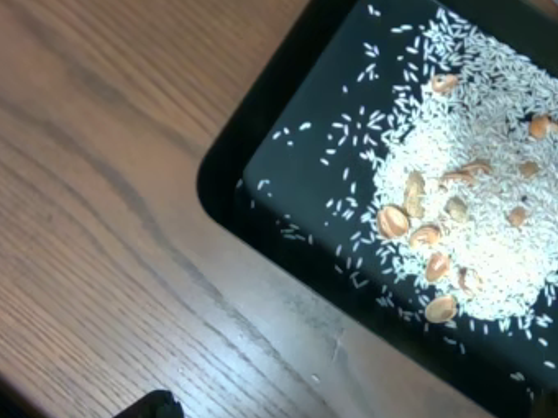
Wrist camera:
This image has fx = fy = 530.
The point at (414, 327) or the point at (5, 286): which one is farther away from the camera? the point at (5, 286)
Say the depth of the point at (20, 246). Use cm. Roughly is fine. 36 centimeters
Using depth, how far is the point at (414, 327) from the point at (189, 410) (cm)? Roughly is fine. 15 centimeters
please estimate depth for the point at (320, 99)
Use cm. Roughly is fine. 32 centimeters
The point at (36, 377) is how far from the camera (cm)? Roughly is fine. 36 centimeters
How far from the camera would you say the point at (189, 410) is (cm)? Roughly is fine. 34 centimeters
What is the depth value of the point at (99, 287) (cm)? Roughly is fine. 35 centimeters
